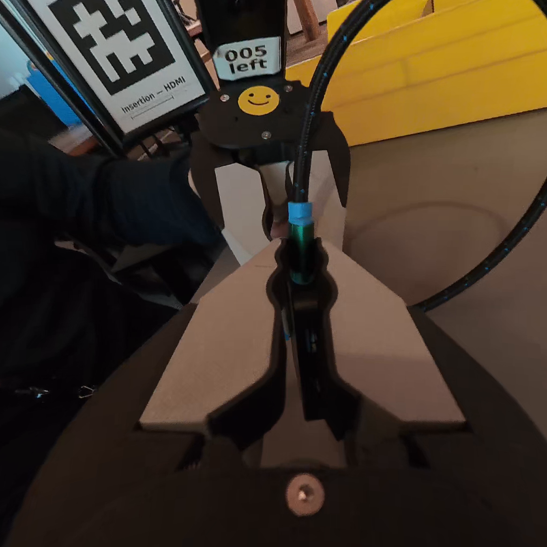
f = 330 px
The surface at (23, 66) lies at roughly 116.1 in from the camera.
Given the surface at (471, 134) and the surface at (219, 205), the farther one from the lens is the surface at (471, 134).
Measured in 3D, the distance from the surface at (526, 54) to the surface at (21, 96) is 90.6 in.
The surface at (23, 66) and the surface at (219, 205) are 151.3 in apart.
Relative to the camera, the surface at (158, 383) sits at a depth of 2.9 in.
As far as I can tell, the surface at (514, 284) is 7.0 in from the camera.
